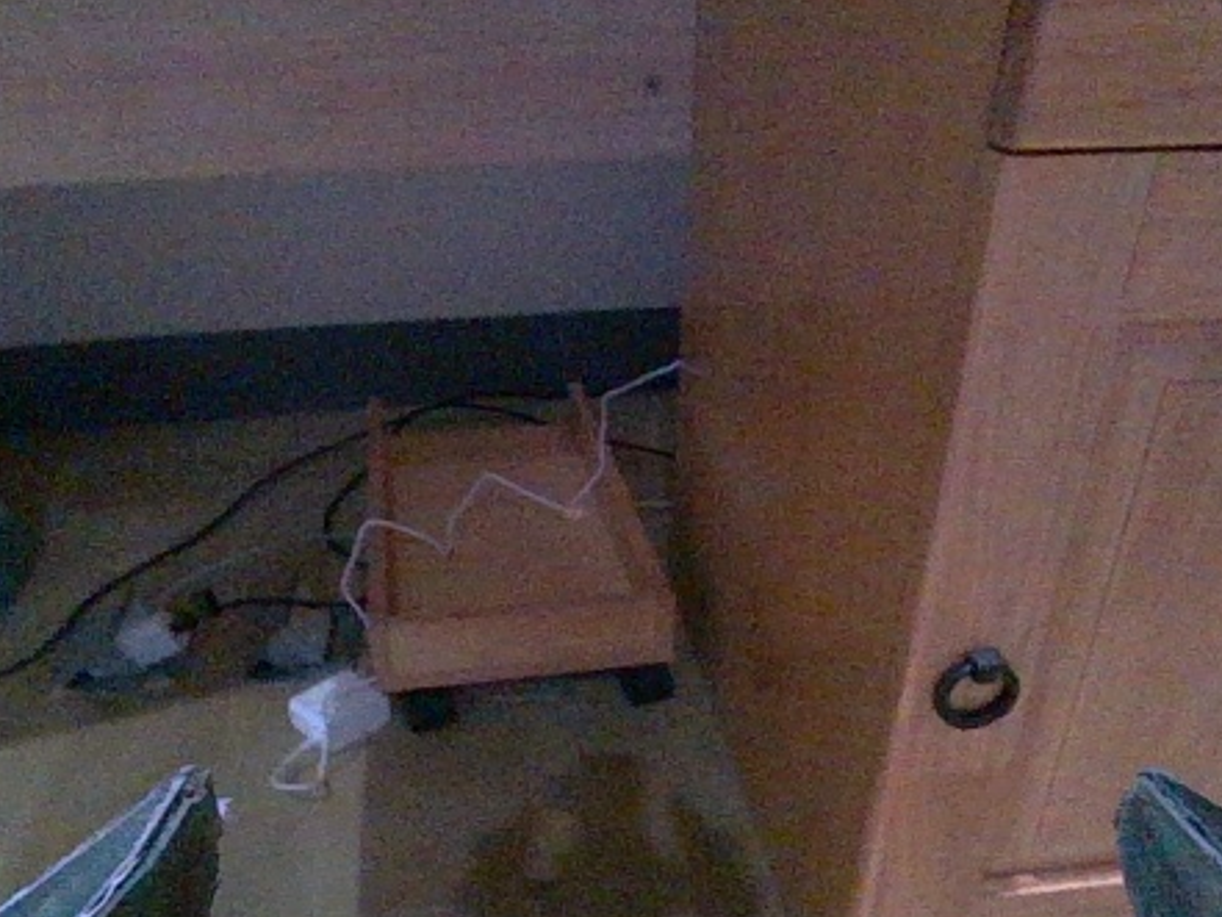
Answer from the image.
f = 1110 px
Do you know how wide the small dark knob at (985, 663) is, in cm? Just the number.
3.8
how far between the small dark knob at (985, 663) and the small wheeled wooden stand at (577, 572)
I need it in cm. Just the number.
54.8
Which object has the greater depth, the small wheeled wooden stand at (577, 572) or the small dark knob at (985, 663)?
small wheeled wooden stand
